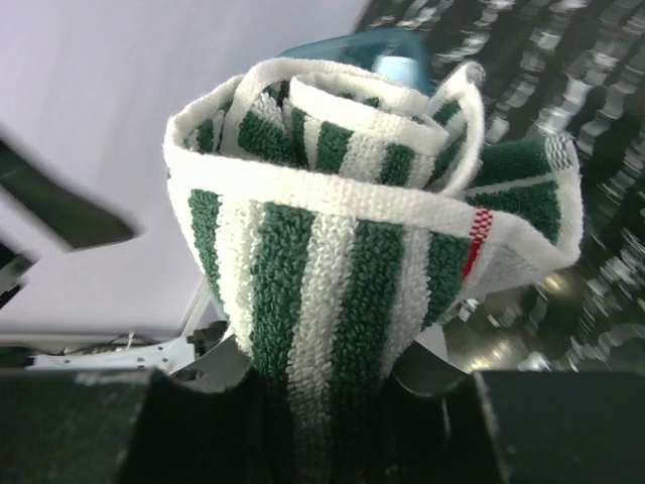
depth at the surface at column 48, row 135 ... 57 cm
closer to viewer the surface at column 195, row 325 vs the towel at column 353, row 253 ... the towel at column 353, row 253
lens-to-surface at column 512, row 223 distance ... 7 cm
